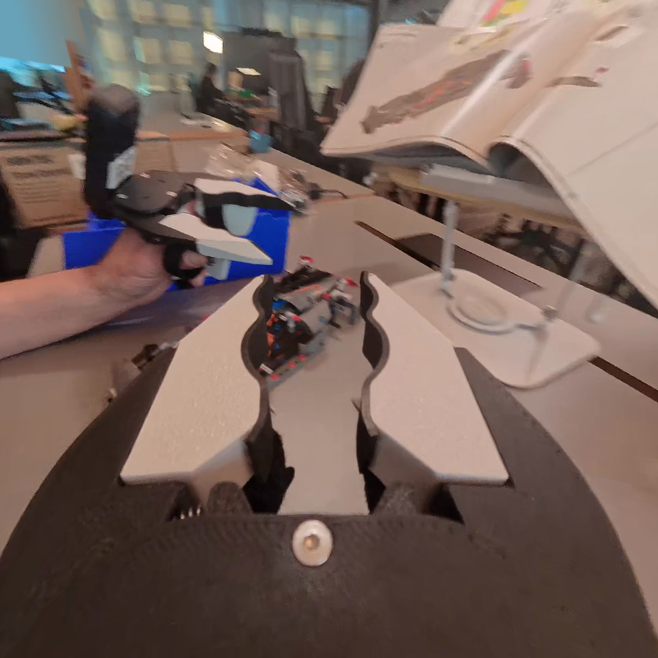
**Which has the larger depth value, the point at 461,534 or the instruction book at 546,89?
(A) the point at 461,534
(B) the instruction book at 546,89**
B

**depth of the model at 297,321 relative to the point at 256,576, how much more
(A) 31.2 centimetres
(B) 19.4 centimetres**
A

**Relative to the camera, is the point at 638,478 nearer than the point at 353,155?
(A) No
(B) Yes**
B

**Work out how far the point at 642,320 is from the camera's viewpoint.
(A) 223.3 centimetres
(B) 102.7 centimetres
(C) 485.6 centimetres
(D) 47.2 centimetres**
D

